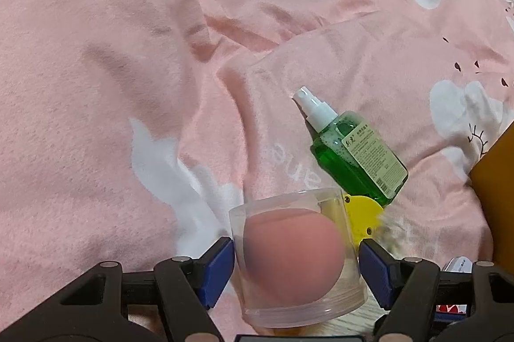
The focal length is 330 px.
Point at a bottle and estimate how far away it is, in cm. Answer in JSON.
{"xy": [348, 148], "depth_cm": 25.8}
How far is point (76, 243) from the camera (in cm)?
9.2
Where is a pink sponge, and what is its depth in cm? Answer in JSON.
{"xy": [294, 249], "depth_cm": 12.6}
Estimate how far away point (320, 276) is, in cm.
12.5
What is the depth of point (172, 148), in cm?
19.8
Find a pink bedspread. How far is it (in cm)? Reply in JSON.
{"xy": [125, 66], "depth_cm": 14.9}
